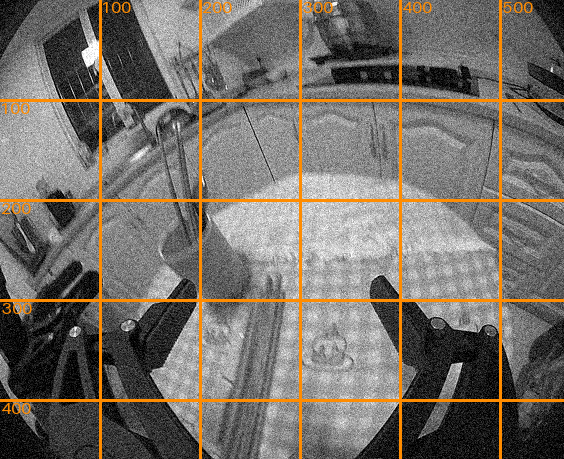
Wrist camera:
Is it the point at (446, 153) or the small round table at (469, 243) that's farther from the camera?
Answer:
The point at (446, 153).
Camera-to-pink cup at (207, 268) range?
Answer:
23.7 cm.
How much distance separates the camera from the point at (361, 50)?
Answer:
61.2 cm.
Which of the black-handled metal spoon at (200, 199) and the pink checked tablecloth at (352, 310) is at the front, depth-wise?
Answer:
The pink checked tablecloth.
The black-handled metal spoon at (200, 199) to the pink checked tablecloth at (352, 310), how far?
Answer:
22.3 cm.
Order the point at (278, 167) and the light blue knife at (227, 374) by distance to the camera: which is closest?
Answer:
The light blue knife at (227, 374).
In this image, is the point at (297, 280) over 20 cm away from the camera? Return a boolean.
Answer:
True
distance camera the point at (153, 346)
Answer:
6.1 cm.
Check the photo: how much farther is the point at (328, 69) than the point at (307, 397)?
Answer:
97.4 cm.
